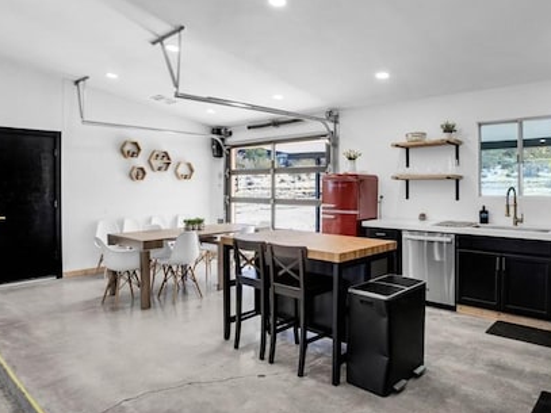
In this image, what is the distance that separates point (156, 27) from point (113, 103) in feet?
9.43

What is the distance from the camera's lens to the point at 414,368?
9.30 feet

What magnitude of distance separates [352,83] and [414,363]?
3.23m

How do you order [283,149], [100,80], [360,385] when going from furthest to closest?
[283,149] → [100,80] → [360,385]

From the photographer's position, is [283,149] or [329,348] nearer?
[329,348]

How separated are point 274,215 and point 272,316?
4.26 meters

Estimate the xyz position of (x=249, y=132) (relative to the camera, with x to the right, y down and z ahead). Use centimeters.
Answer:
(-47, -139, 755)

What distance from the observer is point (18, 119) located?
5679 mm

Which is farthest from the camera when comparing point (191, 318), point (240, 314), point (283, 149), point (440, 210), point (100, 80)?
point (283, 149)

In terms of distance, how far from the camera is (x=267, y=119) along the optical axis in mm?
7090

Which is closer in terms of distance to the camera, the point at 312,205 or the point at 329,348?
the point at 329,348

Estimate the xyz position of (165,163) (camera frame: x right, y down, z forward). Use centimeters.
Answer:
(-193, -77, 724)

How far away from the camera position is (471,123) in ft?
15.2

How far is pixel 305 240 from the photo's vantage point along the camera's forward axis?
11.1ft

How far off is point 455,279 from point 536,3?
2642mm

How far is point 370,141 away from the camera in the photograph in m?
5.59

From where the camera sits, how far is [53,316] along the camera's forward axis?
14.3 feet

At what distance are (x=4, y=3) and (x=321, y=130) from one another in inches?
165

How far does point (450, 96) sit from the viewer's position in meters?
4.78

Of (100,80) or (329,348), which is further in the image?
(100,80)

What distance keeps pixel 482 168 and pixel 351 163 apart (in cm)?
164

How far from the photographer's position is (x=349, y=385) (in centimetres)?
274

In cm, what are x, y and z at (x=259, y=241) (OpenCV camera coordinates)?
(-12, 27, 312)
